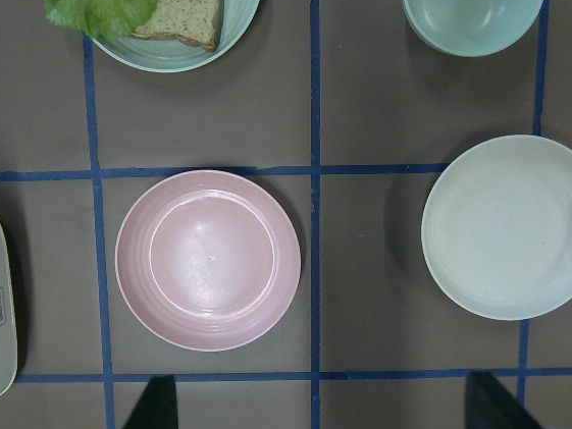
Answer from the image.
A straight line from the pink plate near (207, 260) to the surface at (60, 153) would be 7.9 inches long.
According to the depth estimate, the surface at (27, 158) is 20.6 inches from the camera.
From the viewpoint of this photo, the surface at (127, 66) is 20.1 inches away.
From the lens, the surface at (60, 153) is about 20.6 inches away.
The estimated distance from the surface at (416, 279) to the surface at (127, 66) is 15.7 inches.
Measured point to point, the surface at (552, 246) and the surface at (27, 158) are 23.4 inches apart.
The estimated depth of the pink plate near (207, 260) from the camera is 21.2 inches.
